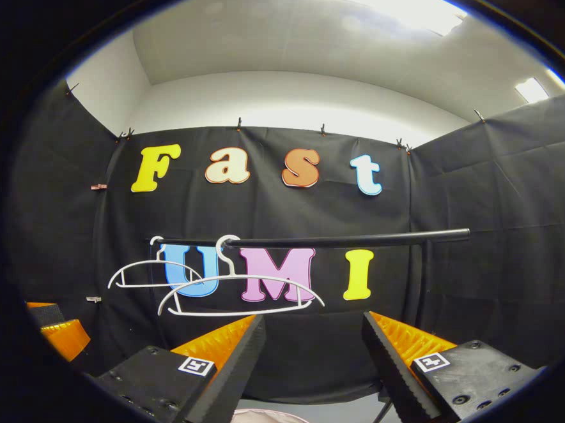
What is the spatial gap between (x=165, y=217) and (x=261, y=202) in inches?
20.32

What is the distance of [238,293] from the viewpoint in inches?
34.70

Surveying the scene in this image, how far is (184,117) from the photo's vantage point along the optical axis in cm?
129.9

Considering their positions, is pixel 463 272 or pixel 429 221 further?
pixel 429 221

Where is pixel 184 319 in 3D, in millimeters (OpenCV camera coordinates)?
(-558, 641, 880)

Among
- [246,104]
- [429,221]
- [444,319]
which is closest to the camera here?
[444,319]

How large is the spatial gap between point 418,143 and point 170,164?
180.4 cm

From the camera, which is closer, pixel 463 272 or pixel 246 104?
pixel 463 272

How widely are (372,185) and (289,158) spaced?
52.2 centimetres

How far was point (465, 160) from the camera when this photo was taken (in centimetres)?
82.6

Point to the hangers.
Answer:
(155, 272)

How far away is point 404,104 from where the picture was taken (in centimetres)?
185.9

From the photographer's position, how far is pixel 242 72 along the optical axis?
63.69 inches

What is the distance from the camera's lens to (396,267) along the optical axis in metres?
1.030

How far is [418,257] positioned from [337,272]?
54.7cm

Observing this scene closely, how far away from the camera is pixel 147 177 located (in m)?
0.961

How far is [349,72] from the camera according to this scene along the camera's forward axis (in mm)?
1764

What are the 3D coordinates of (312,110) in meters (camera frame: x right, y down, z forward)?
(0.224, -0.998, 1.567)
